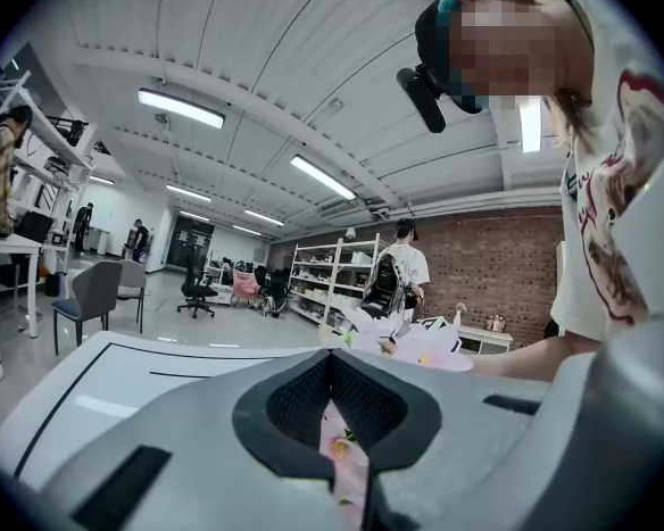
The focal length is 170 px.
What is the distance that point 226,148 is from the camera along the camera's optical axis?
2.408 meters

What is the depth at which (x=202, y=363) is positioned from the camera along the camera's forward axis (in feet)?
0.905

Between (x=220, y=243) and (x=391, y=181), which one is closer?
(x=391, y=181)

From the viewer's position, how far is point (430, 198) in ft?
9.623

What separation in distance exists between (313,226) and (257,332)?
12.469ft

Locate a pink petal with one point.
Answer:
[346, 459]

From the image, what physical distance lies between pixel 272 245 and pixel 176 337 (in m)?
4.912

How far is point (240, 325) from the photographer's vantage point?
2.653 metres

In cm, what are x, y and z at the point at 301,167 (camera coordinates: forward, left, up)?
(224.6, 42.7, 140.8)

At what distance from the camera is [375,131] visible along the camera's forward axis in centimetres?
179.7

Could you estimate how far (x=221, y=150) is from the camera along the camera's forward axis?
2471 millimetres

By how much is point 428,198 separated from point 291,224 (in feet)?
13.798

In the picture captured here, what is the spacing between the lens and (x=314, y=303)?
14.549 feet

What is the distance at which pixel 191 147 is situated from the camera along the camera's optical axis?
2.295m

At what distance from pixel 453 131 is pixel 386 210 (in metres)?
1.896

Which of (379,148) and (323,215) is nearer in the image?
(379,148)

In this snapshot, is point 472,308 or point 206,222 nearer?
point 472,308

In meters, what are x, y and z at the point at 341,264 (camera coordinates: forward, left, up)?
(3.594, -0.204, 0.024)
